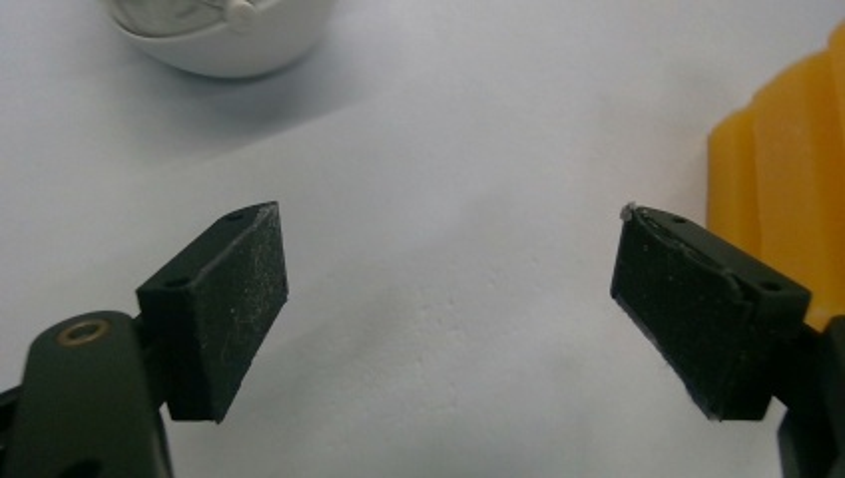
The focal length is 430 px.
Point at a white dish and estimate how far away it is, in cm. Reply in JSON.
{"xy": [224, 38], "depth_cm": 14.0}
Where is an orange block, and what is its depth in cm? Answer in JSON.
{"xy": [782, 180], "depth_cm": 15.0}
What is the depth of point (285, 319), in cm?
14.1
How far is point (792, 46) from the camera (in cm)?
23.7
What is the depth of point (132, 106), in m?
0.169
